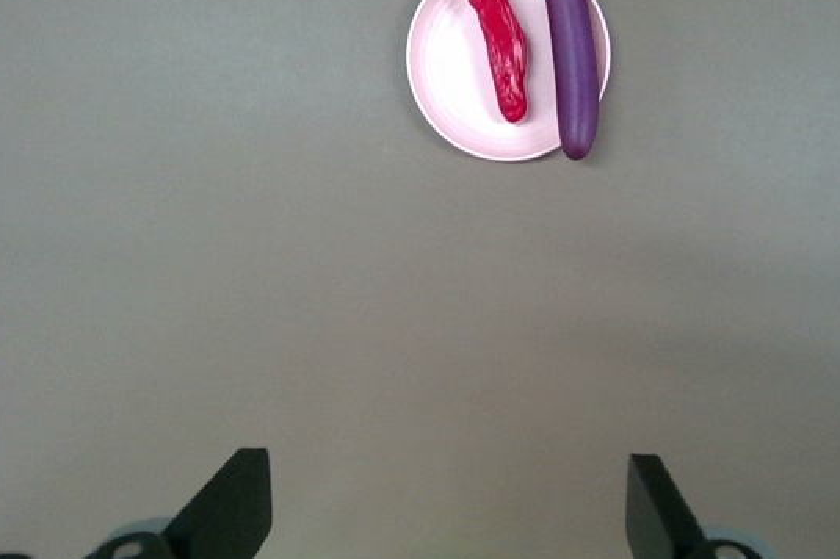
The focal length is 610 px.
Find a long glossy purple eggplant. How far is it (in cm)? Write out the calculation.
Position in the image: (574, 63)
Endpoints: (549, 19), (587, 15)
Apparent span = sqrt((587 - 549)^2 + (19 - 15)^2) = 38 px
Physical span ≈ 3.5 cm
Distance from the camera = focal length * physical span / apparent span = 610 * 3.5 / 38 = 56.2 cm
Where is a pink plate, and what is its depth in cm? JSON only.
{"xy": [445, 47], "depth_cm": 60.6}
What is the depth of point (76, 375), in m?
0.681
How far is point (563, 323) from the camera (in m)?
0.668
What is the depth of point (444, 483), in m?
0.705
